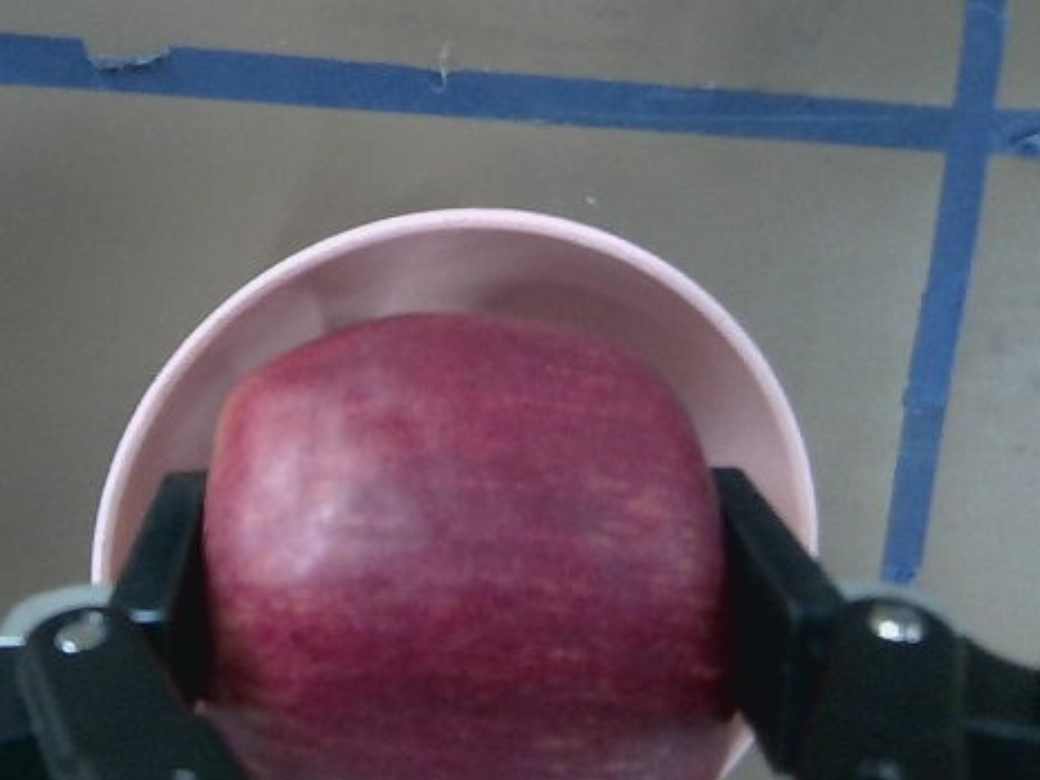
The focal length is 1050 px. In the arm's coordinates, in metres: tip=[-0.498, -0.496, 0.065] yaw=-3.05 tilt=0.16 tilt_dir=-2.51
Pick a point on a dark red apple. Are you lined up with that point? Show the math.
Dark red apple: at (469, 561)
Where the gripper would land: (450, 525)
Gap right in the image ≈ -0.005 m
Gap up in the image ≈ 0.011 m, ignoring height (the point only appears below the landing spot because of the viewpoint)
Image right, in the arm's axes = (cos(yaw), sin(yaw)) = (cos(-3.05), sin(-3.05)) = (-0.996, -0.091)
Image up, in the arm's axes = (-sin(yaw), cos(yaw)) = (0.091, -0.996)
Move = gap right × image right + gap up × image up = -0.005 × (-0.996, -0.091) + 0.011 × (0.091, -0.996) = (0.006, -0.011) m
Goal = tip + move = (-0.498, -0.496) + (0.006, -0.011) = (-0.492, -0.507) m
Length of the move = √(0.006² + (-0.011)²) = 0.013 m
Lined up (within 0.02 m)? 0.013 < 0.02, so yes
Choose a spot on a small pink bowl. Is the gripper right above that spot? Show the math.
Small pink bowl: at (507, 263)
Where the gripper would land: (450, 525)
Gap right in the image ≈ 0.020 m
Gap up in the image ≈ 0.034 m
Image right, in the arm's axes = (cos(yaw), sin(yaw)) = (cos(-3.05), sin(-3.05)) = (-0.996, -0.091)
Image up, in the arm's axes = (-sin(yaw), cos(yaw)) = (0.091, -0.996)
Move = gap right × image right + gap up × image up = 0.020 × (-0.996, -0.091) + 0.034 × (0.091, -0.996) = (-0.017, -0.036) m
Goal = tip + move = (-0.498, -0.496) + (-0.017, -0.036) = (-0.515, -0.532) m
Length of the move = √((-0.017)² + (-0.036)²) = 0.040 m
Lined up (within 0.02 m)? 0.040 ≥ 0.02, so no
